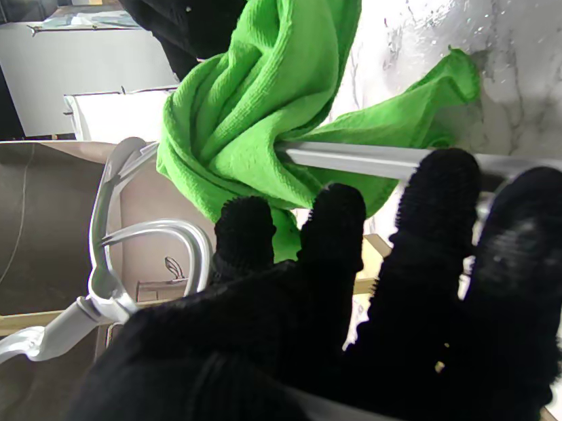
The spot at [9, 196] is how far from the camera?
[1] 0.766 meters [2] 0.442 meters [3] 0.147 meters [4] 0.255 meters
[1] 0.766 meters
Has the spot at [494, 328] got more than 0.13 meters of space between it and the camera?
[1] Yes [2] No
[2] No
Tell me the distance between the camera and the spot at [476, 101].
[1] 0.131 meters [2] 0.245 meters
[2] 0.245 meters
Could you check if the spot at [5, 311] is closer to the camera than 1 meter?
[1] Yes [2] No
[1] Yes
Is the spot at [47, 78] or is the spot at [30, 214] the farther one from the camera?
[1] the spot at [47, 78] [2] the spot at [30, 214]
[1] the spot at [47, 78]
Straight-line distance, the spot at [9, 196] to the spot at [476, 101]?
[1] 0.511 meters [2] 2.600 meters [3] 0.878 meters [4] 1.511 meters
[3] 0.878 meters
